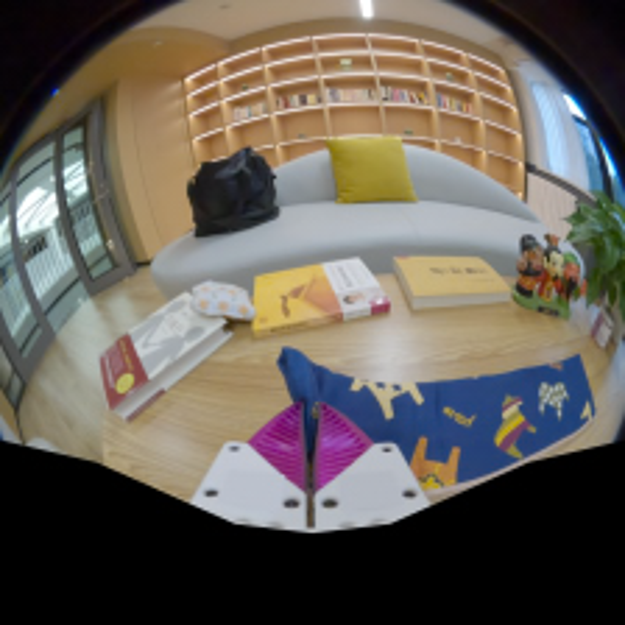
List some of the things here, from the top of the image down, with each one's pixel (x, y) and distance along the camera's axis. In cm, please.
yellow pillow: [366, 168]; 100.0 cm
black bag: [232, 193]; 81.5 cm
gray sofa: [458, 210]; 95.0 cm
tan book: [428, 283]; 36.0 cm
white patterned pouch: [232, 302]; 34.4 cm
red and white book: [146, 361]; 27.4 cm

